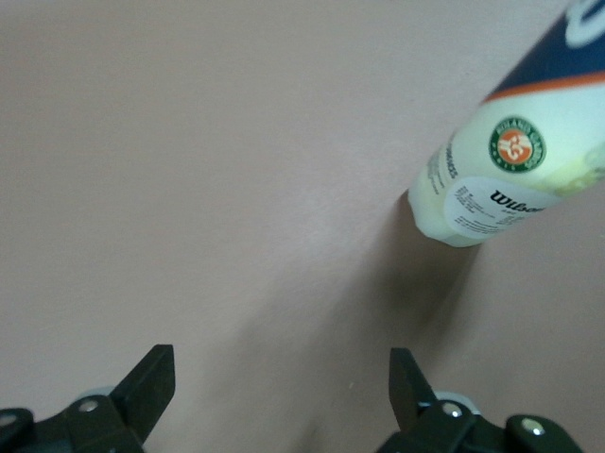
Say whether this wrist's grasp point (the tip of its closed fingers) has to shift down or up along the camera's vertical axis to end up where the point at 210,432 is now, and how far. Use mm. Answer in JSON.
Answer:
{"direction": "down", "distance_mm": 60}

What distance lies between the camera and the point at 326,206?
0.28 metres

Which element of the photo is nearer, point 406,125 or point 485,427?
point 485,427

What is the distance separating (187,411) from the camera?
22.1 cm

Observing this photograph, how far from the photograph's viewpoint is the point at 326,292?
26.1cm

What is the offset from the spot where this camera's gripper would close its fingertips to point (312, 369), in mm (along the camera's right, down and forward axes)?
(15, 30, 77)

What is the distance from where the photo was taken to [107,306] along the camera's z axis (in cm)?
23.4

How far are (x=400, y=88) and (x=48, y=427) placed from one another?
338 mm

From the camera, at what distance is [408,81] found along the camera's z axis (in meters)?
0.34

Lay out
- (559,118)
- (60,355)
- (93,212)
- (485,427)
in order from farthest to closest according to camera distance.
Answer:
(93,212)
(60,355)
(559,118)
(485,427)

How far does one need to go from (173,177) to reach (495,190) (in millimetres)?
215

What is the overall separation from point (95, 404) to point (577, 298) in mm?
336

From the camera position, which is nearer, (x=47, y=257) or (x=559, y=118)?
(x=559, y=118)

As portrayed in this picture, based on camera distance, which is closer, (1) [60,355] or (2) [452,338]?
(1) [60,355]

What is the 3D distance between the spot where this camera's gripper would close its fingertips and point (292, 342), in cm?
8.2

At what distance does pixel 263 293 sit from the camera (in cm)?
25.3

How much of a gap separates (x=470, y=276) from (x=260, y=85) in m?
0.23

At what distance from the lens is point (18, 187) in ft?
0.82

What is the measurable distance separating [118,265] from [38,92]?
0.15 metres

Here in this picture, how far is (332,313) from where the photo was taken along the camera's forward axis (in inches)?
10.09

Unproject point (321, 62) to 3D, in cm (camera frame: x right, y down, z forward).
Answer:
(1.5, -15.2, 33.0)

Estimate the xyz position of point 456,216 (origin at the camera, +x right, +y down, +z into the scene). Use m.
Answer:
(0.100, -0.009, 0.242)

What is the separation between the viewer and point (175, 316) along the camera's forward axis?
9.40 inches

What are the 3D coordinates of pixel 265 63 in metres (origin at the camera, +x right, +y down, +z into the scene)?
(-0.035, -0.146, 0.319)

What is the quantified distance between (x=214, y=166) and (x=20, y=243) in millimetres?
137

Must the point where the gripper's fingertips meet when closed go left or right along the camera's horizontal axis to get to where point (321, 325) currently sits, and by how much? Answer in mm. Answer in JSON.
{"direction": "right", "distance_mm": 22}

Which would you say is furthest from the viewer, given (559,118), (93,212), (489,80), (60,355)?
(489,80)
